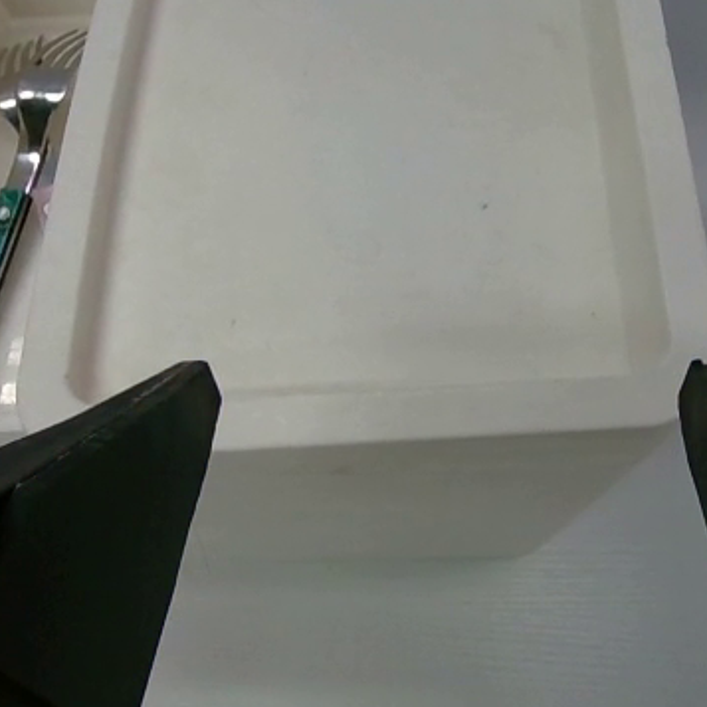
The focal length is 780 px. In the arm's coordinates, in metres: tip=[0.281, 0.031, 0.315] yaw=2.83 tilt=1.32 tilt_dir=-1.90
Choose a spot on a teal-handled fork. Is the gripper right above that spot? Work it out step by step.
Teal-handled fork: pixel (34, 74)
Spot straight below the gripper: (435, 451)
Offset right in the picture ≈ -0.182 m
Offset up in the picture ≈ 0.188 m
Picture right, in the arm's axes = (cos(yaw), sin(yaw)) = (cos(2.83), sin(2.83)) = (-0.952, 0.307)
Picture up, in the arm's axes = (-sin(yaw), cos(yaw)) = (-0.307, -0.952)
Move = offset right * picture right + offset up * picture up = -0.182 * (-0.952, 0.307) + 0.188 * (-0.307, -0.952) = (0.116, -0.235) m
Goal = tip + move = (0.281, 0.031) + (0.116, -0.235) = (0.397, -0.204) m
Distance to move = sqrt(0.116^2 + (-0.235)^2) = 0.262 m
Lined up (within 0.02 m)? 0.262 >= 0.02, so no
